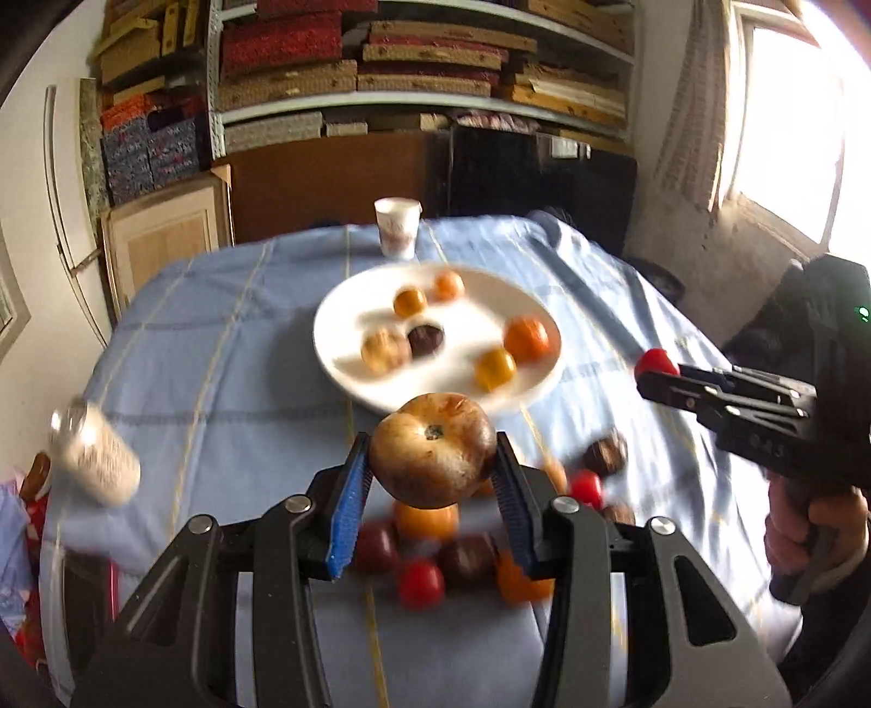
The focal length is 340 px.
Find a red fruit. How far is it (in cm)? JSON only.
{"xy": [422, 581], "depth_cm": 16.5}
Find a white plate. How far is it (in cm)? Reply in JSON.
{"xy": [358, 305], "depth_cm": 38.3}
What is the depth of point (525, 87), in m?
1.004
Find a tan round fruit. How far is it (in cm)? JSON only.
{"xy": [430, 451], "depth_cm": 10.1}
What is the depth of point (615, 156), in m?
1.192
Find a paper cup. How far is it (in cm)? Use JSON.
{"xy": [397, 214], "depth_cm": 47.4}
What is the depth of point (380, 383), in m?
0.305
